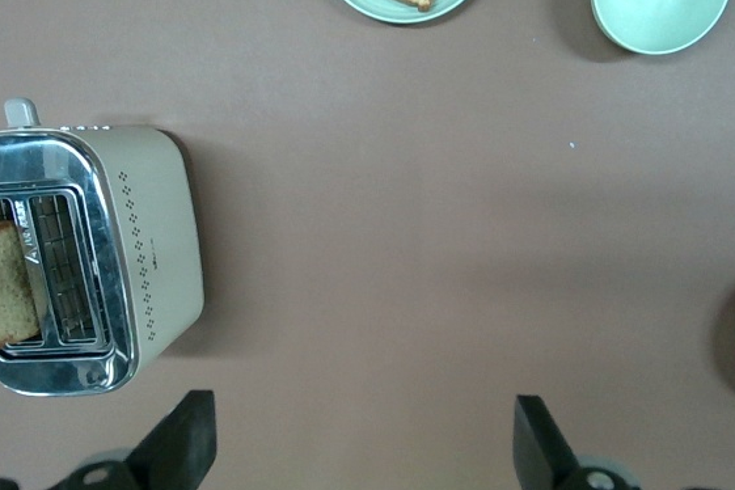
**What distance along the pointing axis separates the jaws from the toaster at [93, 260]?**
Around 11.4 inches forward.

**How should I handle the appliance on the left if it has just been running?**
Keep away from the shiny metal top and the slots, as they may be hot, and let it cool before moving it.

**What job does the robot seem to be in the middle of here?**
It seems to be doing a kitchen task with bread and a toaster, perhaps making toast.

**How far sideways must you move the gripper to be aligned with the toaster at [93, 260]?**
It comes to 10.3 inches to the left.

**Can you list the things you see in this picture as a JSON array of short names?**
["toaster", "slice of bread", "light green plate with a brown item on it", "light green bowl", "two dark gripper fingers", "greyish-brown tabletop"]

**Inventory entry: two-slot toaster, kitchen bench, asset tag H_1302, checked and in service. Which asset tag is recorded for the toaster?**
The toaster's asset tag is H_1302.

